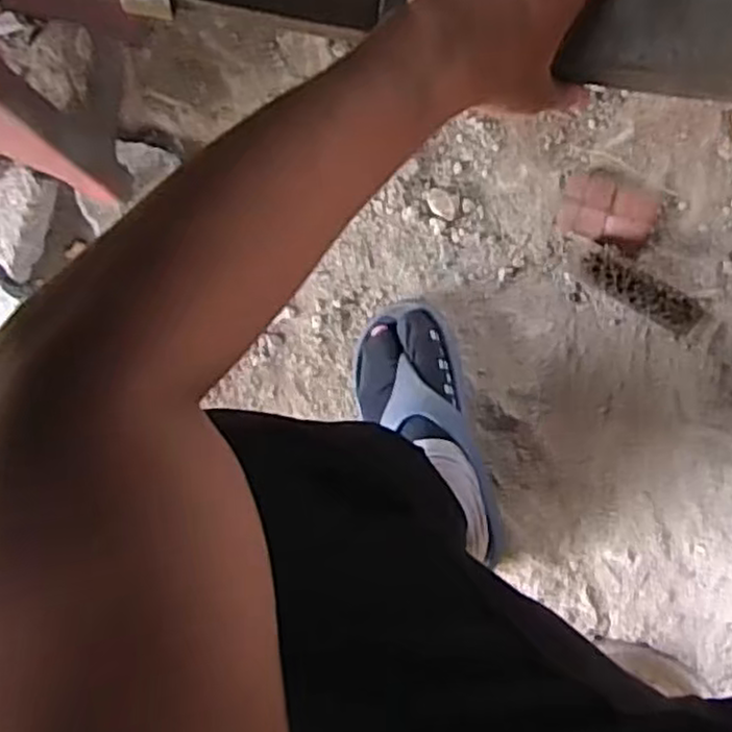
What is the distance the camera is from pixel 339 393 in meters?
0.728

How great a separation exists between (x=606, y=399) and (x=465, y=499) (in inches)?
6.56

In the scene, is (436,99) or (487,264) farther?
(487,264)

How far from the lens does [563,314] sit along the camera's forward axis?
0.659m

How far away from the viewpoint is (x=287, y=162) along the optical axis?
0.295 meters

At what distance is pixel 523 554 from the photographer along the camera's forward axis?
0.672 m

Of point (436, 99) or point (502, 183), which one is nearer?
point (436, 99)

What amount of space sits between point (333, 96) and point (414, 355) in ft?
1.133

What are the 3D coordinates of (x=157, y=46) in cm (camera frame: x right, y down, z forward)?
(-18.7, -29.1, 74.6)

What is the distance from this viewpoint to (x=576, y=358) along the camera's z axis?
65.7 centimetres

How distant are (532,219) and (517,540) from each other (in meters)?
0.288

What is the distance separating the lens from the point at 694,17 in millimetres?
411

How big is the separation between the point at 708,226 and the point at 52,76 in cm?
62.2

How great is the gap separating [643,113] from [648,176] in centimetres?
5.5

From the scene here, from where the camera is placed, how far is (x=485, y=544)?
0.620 m

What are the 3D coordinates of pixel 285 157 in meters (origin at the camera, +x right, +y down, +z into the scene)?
(-0.029, -0.077, 0.295)

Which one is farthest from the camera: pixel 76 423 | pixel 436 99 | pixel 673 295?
pixel 673 295

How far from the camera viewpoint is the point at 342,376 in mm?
727

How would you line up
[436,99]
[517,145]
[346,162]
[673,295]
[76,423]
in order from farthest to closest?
[517,145]
[673,295]
[436,99]
[346,162]
[76,423]

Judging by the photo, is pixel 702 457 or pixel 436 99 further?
pixel 702 457

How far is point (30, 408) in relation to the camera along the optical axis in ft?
0.737

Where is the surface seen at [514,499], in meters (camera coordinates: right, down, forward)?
(0.136, 0.123, 0.672)

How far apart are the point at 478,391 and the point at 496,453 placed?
5.9 cm
